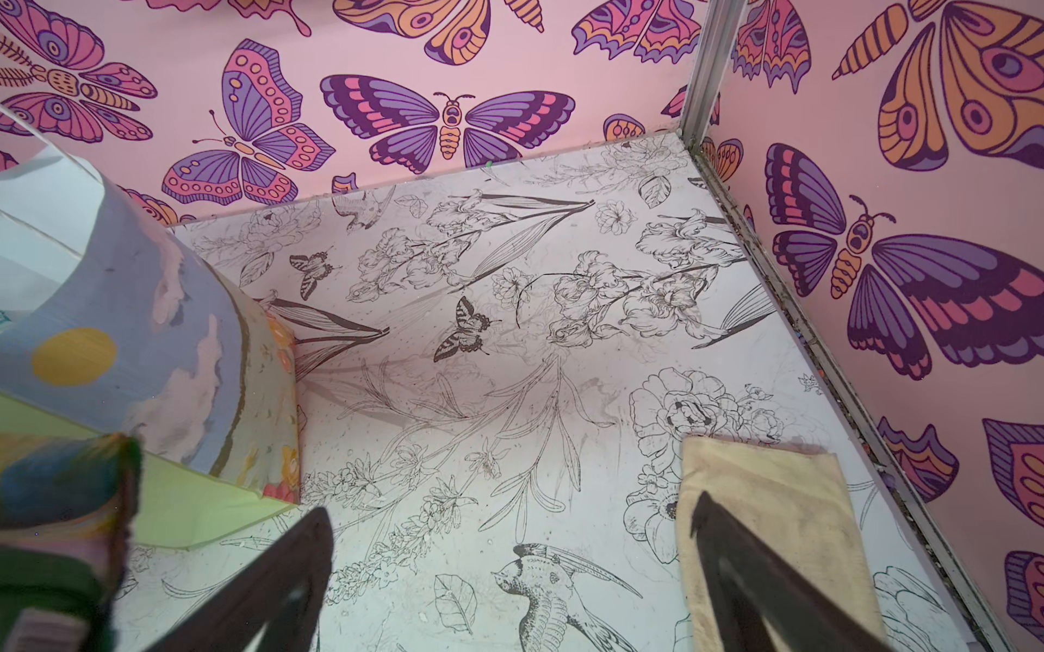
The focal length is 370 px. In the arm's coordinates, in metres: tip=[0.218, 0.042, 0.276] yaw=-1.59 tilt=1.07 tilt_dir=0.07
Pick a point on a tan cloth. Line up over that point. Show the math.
Tan cloth: at (781, 490)
Spot straight below the gripper: (563, 572)
Error right in the picture ≈ 0.188 m
Error up in the picture ≈ 0.055 m
Picture right, in the arm's axes = (cos(yaw), sin(yaw)) = (cos(-1.59), sin(-1.59)) = (-0.019, -1.000)
Picture up, in the arm's axes = (-sin(yaw), cos(yaw)) = (1.000, -0.019)
Move = error right × picture right + error up × picture up = 0.188 × (-0.019, -1.000) + 0.055 × (1.000, -0.019) = (0.051, -0.189) m
Goal = tip + move = (0.218, 0.042) + (0.051, -0.189) = (0.269, -0.147) m
Distance to move = √(0.051² + (-0.189)²) = 0.196 m
Lined up to begin with (within 0.02 m)? 0.196 ≥ 0.02, so no
